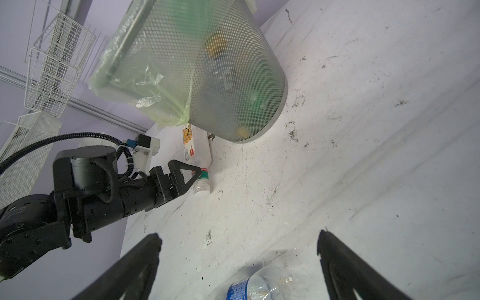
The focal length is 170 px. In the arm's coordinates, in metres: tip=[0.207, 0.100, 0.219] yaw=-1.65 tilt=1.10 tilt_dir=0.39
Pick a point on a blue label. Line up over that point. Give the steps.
Blue label: pixel (237, 291)
Going straight down, the gripper lands at: (337, 239)
Offset right in the image ~ -0.133 m
Offset up in the image ~ -0.065 m
Image right, in the arm's axes = (cos(yaw), sin(yaw)) = (cos(-1.65), sin(-1.65)) = (-0.079, -0.997)
Image up, in the arm's axes = (-sin(yaw), cos(yaw)) = (0.997, -0.079)
Move = offset right * image right + offset up * image up = -0.133 * (-0.079, -0.997) + (-0.065) * (0.997, -0.079) = (-0.054, 0.138) m
Target = tip + move = (0.207, 0.100) + (-0.054, 0.138) = (0.153, 0.238) m
Length of the move = sqrt((-0.054)**2 + 0.138**2) = 0.148 m
Lined up before moving (within 0.02 m)? 0.148 >= 0.02, so no
